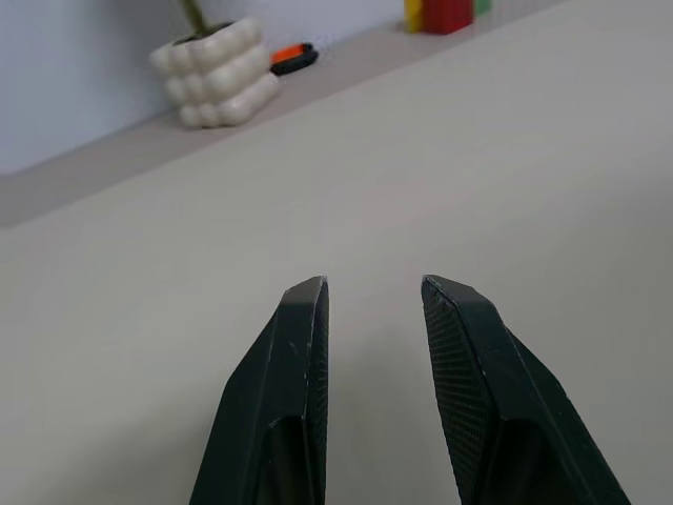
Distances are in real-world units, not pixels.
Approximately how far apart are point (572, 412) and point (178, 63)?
425 mm

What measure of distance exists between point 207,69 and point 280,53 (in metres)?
0.174

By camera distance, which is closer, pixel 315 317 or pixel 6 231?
pixel 315 317

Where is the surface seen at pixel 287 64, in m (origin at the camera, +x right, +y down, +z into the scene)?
(-0.059, -0.227, 0.494)

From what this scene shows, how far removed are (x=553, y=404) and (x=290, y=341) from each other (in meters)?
0.041

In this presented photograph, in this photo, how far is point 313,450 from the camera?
61 mm

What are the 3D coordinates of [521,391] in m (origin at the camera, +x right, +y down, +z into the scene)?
(0.027, 0.020, 0.061)

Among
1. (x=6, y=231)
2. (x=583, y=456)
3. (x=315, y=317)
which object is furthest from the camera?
(x=6, y=231)

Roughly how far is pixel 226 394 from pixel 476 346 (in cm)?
4.0

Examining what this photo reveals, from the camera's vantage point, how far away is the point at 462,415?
0.071 metres

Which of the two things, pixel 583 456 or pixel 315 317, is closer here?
pixel 583 456

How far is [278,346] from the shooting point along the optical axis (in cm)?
6.9

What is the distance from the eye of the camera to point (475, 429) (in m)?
0.064

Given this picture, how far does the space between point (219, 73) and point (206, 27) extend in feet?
0.210

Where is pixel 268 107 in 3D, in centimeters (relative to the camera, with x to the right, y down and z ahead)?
(-6.9, -14.9, 41.9)

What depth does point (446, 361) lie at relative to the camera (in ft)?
0.260

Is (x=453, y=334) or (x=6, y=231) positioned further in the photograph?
(x=6, y=231)

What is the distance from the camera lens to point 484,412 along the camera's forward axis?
0.200 ft

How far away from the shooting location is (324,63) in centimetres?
49.1

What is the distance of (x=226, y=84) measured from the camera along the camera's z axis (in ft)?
1.264

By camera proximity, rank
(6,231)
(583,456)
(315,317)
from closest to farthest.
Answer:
(583,456), (315,317), (6,231)

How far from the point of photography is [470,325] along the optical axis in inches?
2.80
